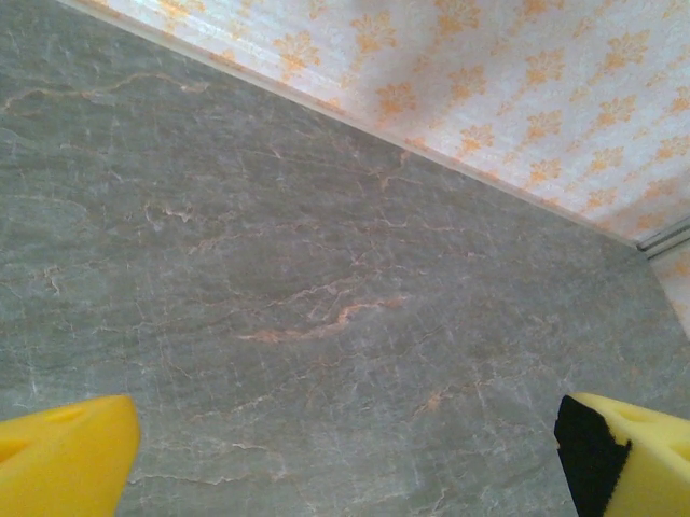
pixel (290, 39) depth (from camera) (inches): 19.6
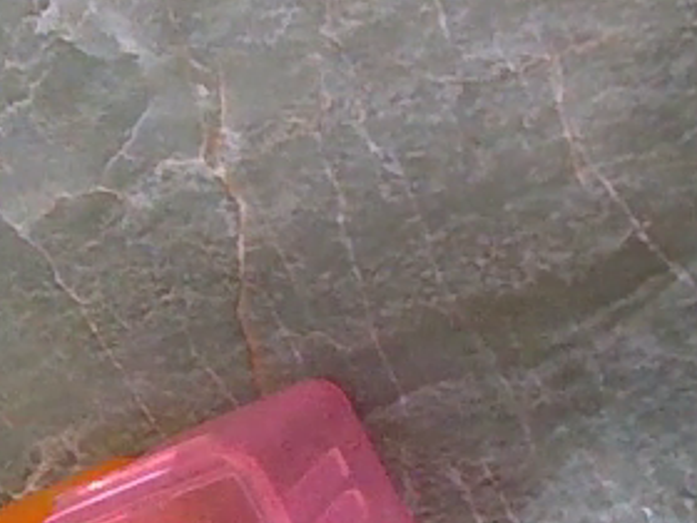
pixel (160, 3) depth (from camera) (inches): 4.2
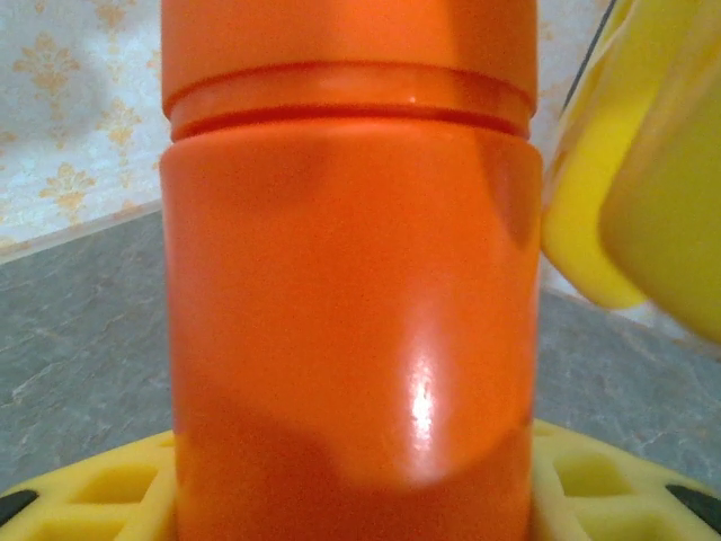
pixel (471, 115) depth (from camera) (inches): 2.0
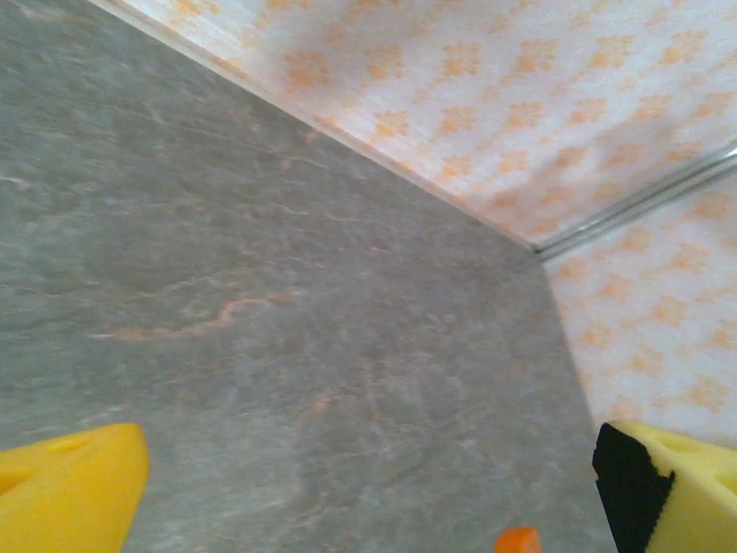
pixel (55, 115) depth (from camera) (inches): 13.5
